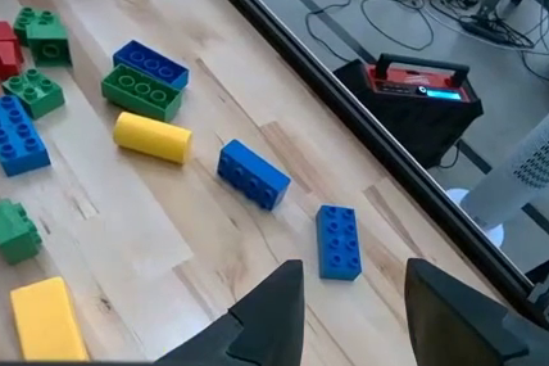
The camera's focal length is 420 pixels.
Suppose someone rolled the yellow cylinder at (145, 135) directly at the yellow block at (51, 339). Would it head toward the left or right of the photo?
Left
Would the yellow block at (51, 339) be on the right or left hand side of a person facing the camera head-on?
Right
Approaching the yellow cylinder at (145, 135) to sweep it over to the blue block at (5, 122): come at it from the left or right, in camera terms?
Right
